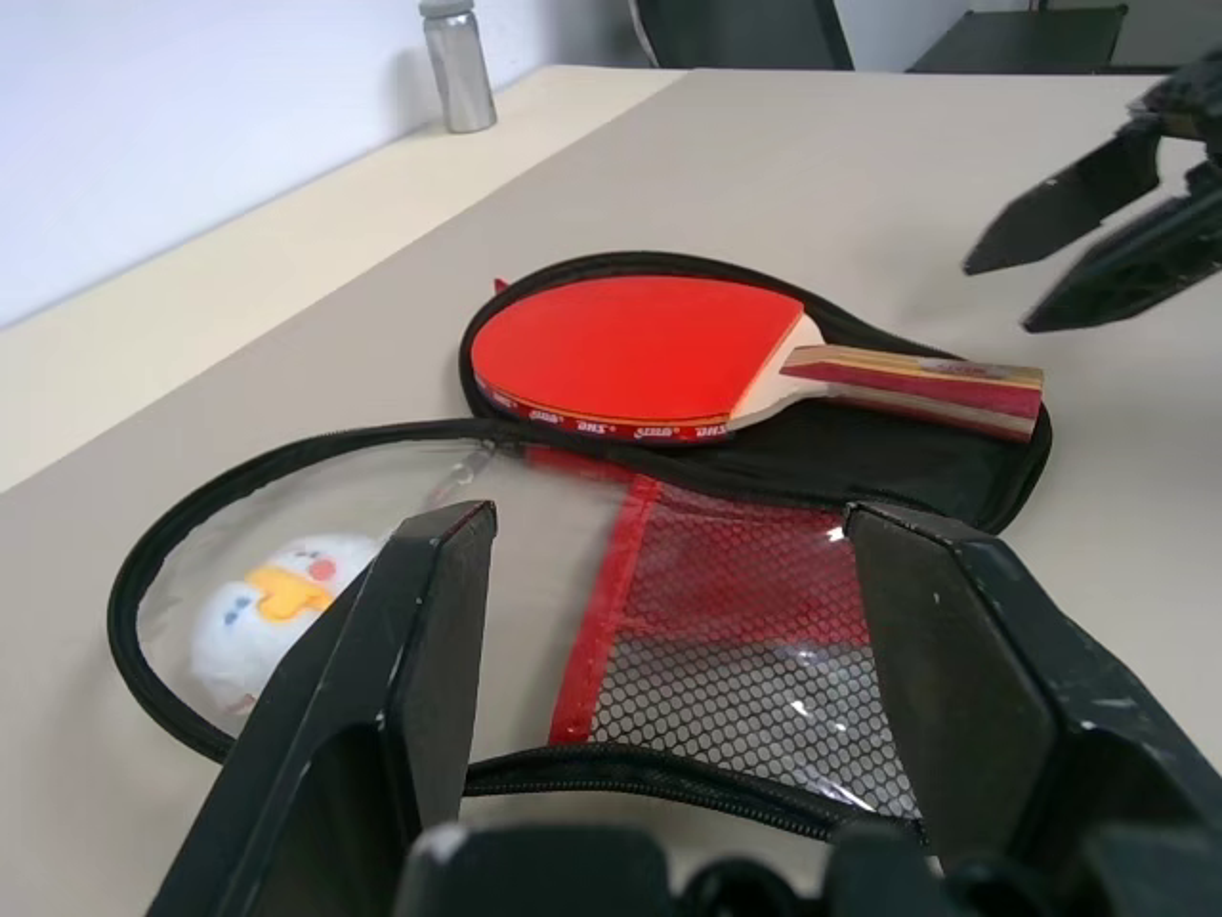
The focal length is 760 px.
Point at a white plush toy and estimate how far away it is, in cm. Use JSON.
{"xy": [252, 619], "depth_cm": 20.8}
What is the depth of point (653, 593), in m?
0.236
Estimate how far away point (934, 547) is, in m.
0.079
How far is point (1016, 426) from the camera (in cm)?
26.9
